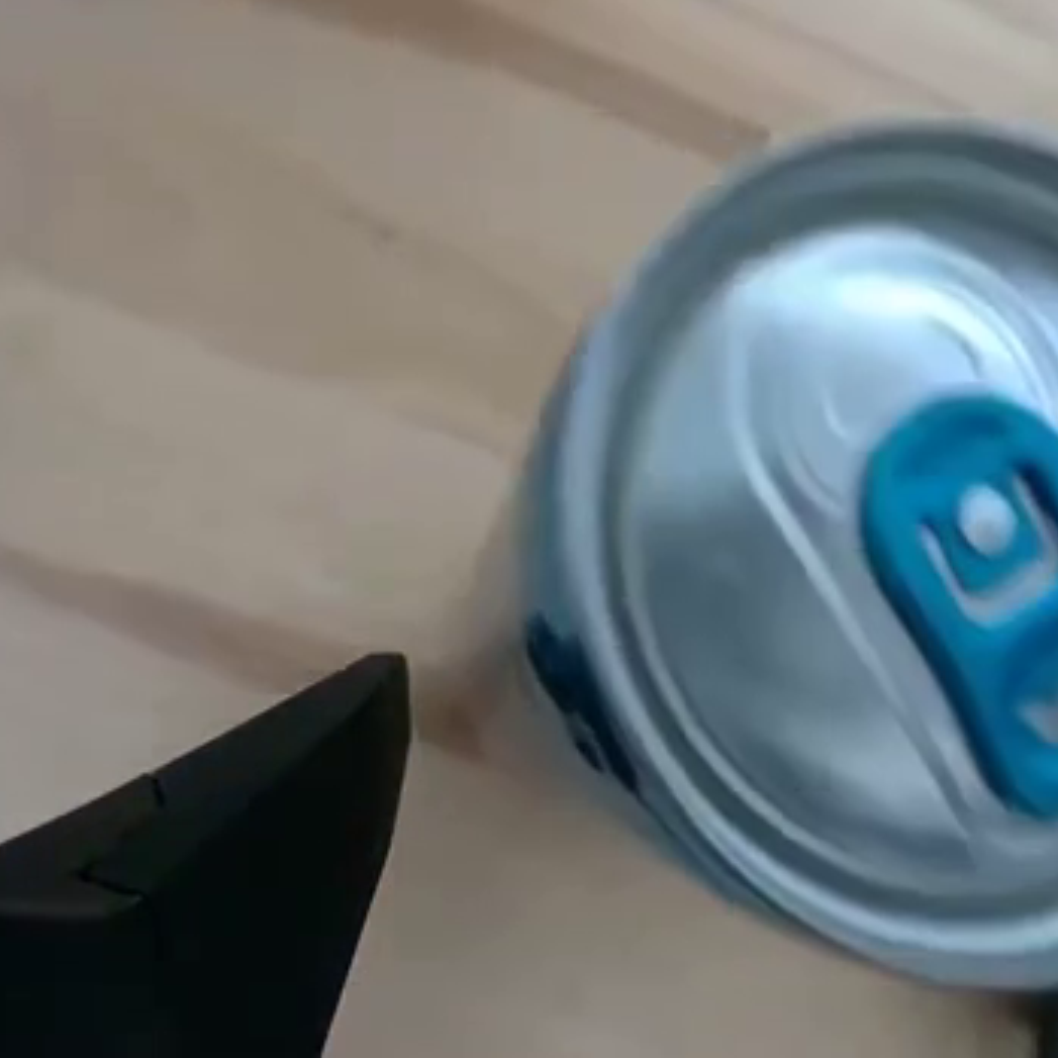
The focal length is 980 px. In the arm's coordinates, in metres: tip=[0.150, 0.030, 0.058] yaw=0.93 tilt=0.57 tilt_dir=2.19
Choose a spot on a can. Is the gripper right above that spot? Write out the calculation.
Can: at (944, 547)
Spot straight below the gripper: (722, 684)
Offset right in the image ≈ -0.002 m
Offset up in the image ≈ 0.007 m
Image right, in the arm's axes = (cos(yaw), sin(yaw)) = (cos(0.93), sin(0.93)) = (0.598, 0.802)
Image up, in the arm's axes = (-sin(yaw), cos(yaw)) = (-0.802, 0.598)
Move = offset right × image right + offset up × image up = -0.002 × (0.598, 0.802) + 0.007 × (-0.802, 0.598) = (-0.007, 0.003) m
Goal = tip + move = (0.150, 0.030) + (-0.007, 0.003) = (0.143, 0.033) m
Length of the move = √((-0.007)² + 0.003²) = 0.008 m
Lined up (within 0.02 m)? 0.008 < 0.02, so yes
